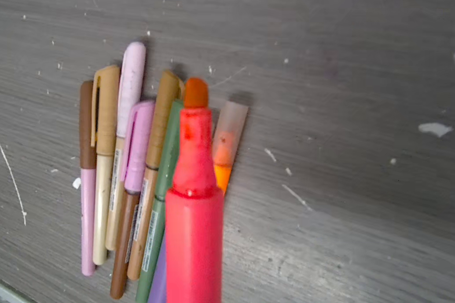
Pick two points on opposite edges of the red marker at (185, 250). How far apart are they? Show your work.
Physical size ≈ 1.4 cm
Edge pixels: (166, 250), (221, 251)
Apparent size = √((221 - 166)² + (251 - 250)²) = 55 px
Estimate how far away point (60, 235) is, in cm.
24.7
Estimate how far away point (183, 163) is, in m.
0.070
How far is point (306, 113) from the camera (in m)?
0.166
